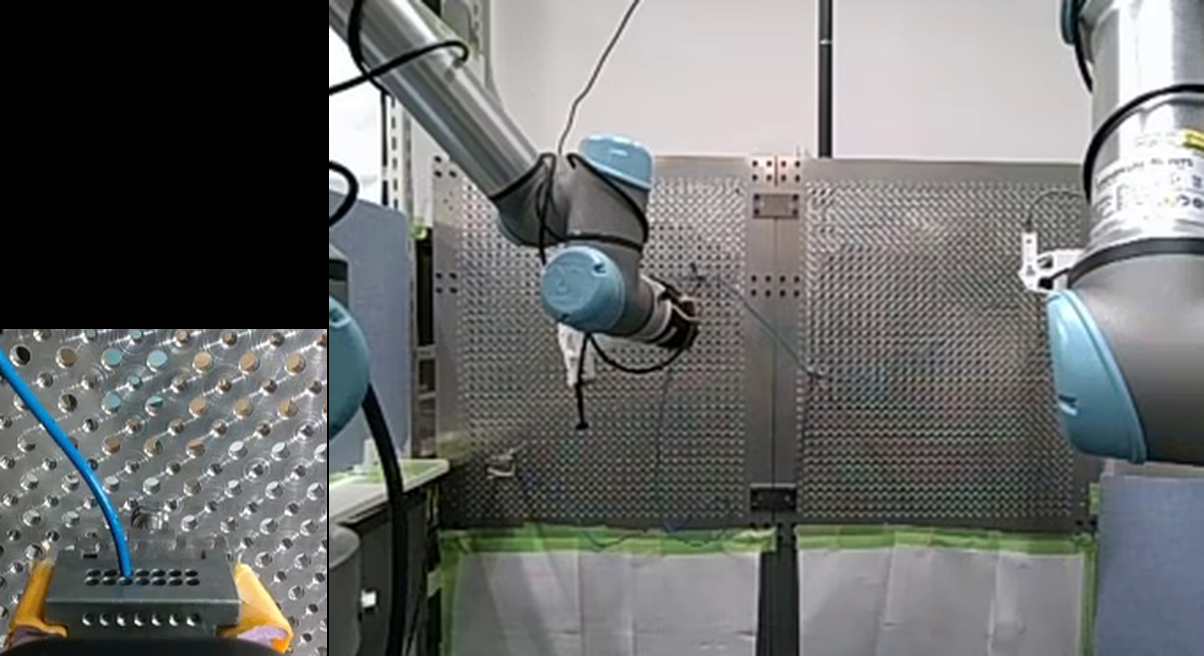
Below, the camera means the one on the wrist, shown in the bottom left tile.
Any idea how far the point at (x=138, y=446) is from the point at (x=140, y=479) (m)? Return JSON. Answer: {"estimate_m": 0.017}
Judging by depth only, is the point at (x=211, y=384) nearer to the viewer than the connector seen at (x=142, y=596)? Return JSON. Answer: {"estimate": false}
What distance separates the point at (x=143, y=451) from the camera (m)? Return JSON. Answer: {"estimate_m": 0.254}
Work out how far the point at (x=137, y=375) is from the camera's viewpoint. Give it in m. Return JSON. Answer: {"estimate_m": 0.239}
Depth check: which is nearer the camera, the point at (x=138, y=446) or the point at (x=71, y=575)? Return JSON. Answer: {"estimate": "point at (x=71, y=575)"}
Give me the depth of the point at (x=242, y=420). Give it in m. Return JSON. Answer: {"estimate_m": 0.249}
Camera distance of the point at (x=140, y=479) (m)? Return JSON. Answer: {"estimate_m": 0.260}
